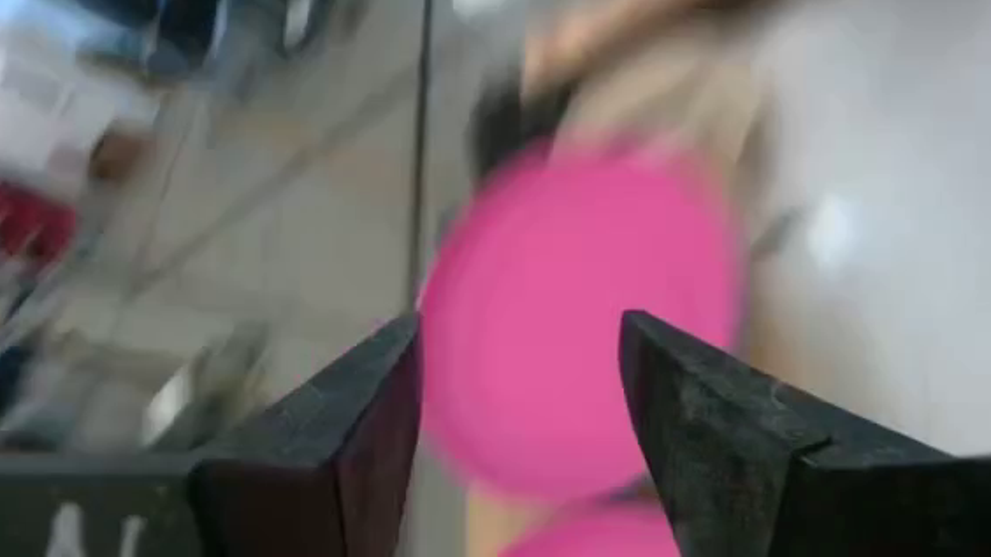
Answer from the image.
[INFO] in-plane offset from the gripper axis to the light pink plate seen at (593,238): Right 0.050 metres / down 0.040 metres
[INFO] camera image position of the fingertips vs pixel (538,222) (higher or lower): Lower
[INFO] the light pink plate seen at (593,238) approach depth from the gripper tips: 0.180 metres
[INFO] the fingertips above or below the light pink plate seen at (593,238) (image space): Below
